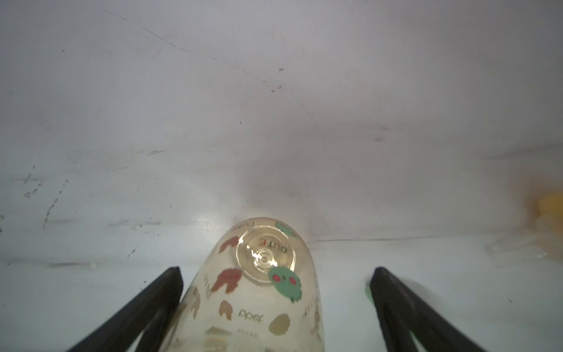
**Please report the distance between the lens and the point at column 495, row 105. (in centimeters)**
~12.6 centimeters.

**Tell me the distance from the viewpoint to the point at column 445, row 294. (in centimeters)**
~14.5 centimeters.

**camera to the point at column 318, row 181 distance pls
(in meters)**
~0.141 meters.

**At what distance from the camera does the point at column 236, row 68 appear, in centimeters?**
~13.5 centimeters.

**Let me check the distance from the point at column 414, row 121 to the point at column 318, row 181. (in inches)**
~2.9 inches.

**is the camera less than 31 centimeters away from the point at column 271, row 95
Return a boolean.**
True

